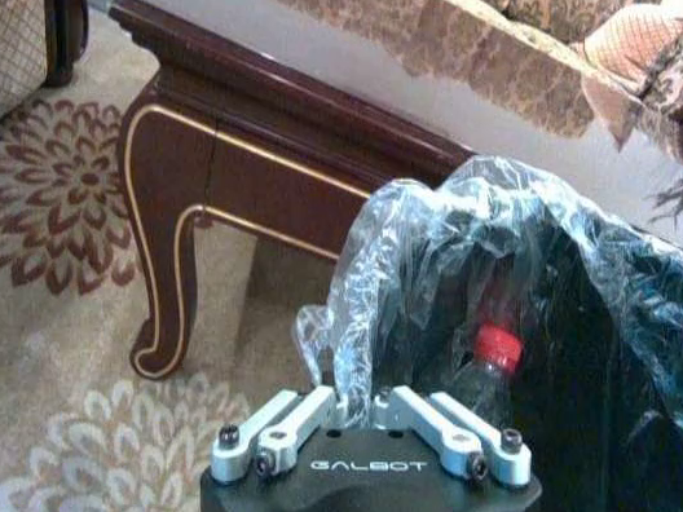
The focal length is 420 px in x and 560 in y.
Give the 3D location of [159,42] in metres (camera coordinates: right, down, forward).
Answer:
(-0.208, -0.184, 0.467)

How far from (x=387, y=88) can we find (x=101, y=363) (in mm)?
606

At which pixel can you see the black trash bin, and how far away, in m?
(589,354), 0.254 m

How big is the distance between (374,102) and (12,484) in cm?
64.1

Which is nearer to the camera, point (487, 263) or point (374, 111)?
point (487, 263)

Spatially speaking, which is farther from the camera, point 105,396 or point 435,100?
point 105,396

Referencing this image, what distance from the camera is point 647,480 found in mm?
239

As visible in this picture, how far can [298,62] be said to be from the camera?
1.634ft

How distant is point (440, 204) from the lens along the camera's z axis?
0.704 ft

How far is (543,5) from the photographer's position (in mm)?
2039

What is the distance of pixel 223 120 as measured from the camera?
0.53 metres

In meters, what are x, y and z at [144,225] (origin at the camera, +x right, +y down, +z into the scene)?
(-0.285, -0.034, 0.598)

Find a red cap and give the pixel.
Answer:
[494, 354]

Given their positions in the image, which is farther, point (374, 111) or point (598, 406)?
point (374, 111)

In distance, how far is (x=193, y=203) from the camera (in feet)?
1.91

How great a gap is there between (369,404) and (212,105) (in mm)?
428

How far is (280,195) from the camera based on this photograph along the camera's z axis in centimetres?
57.8

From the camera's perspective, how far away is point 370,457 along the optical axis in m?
0.14

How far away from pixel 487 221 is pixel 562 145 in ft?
1.84

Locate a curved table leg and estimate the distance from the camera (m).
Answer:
(161,264), 0.630 m
